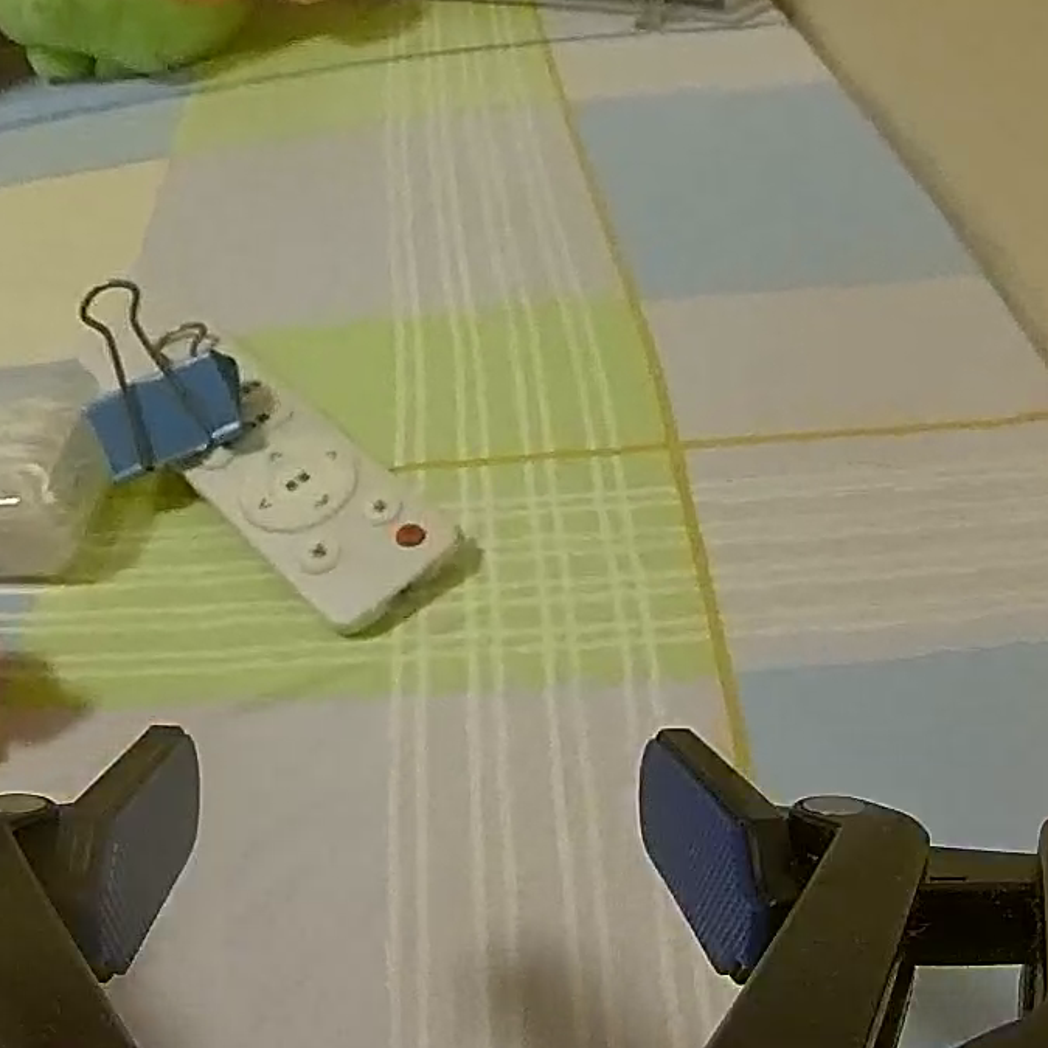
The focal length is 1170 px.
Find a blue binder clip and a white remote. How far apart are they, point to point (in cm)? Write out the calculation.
Blue binder clip: at (159, 418), depth ≈ 30.6 cm
White remote: at (331, 524), depth ≈ 28.7 cm
Gap across the image ≈ 5.5 cm
Depth gap = 30.6 - 28.7 = 1.9 cm
Distance = √(gap across the image² + depth gap²) = √(5.5² + 1.9²) = 5.8 cm
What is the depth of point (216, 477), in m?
0.305
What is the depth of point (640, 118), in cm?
44.6
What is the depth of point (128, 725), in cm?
26.3
